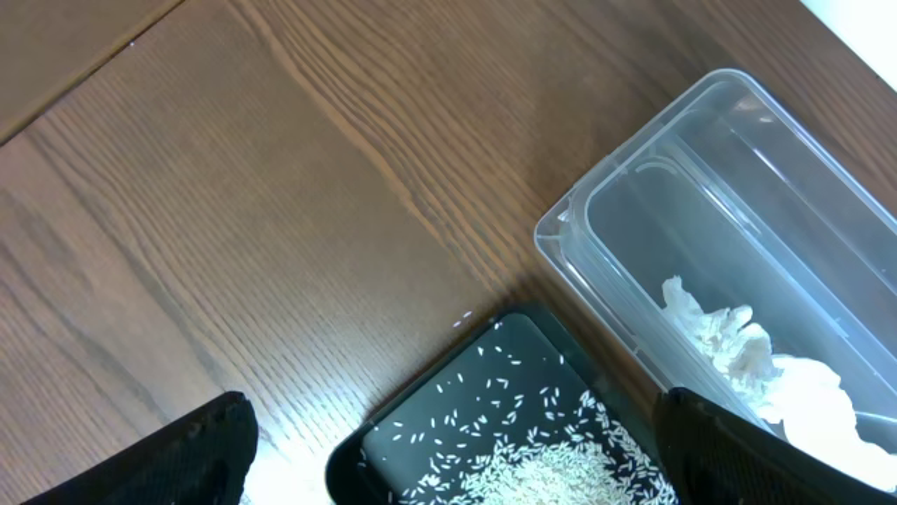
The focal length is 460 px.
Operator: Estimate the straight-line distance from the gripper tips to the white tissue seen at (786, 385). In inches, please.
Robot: 12.0
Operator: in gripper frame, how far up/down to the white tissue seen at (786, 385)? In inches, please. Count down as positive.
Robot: 5.4
